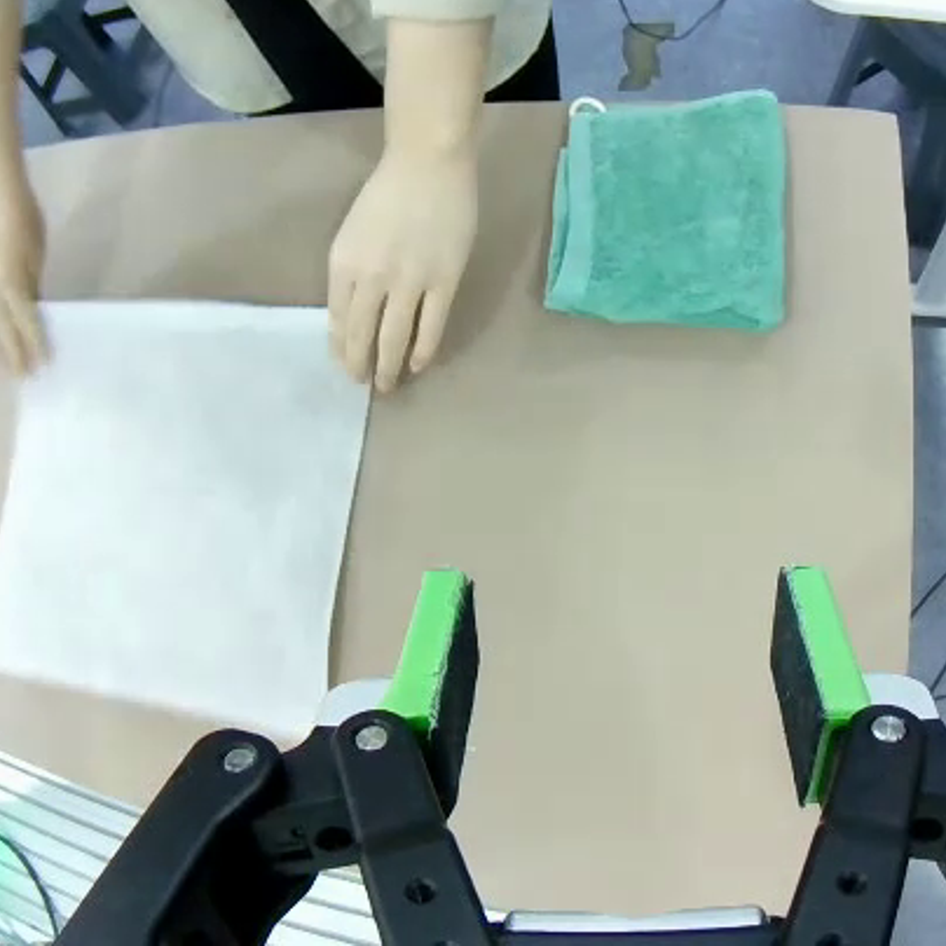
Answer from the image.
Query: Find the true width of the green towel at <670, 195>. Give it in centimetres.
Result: I'd say 16.9cm.
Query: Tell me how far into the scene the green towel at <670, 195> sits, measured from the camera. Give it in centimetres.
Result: It's 60.3cm away.
